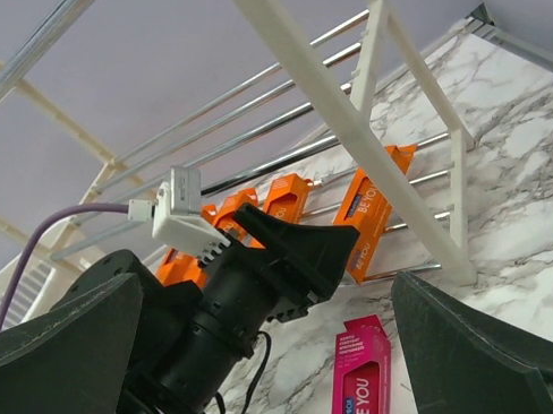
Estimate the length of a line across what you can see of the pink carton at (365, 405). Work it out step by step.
Actual size ≈ 4.4 cm
Endpoints: (332, 405), (387, 405)
Size in the image = 387 - 332 = 55 px
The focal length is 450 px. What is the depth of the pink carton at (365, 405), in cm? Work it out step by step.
Distance from the camera = focal length * actual size / size in the image = 450 * 4.4 / 55 = 36.0 cm
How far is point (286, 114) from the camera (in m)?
0.368
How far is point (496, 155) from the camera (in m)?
0.460
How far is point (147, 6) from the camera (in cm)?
60.9
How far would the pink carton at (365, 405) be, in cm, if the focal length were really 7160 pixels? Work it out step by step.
Distance from the camera = focal length * actual size / size in the image = 7160 * 4.4 / 55 = 572.8 cm
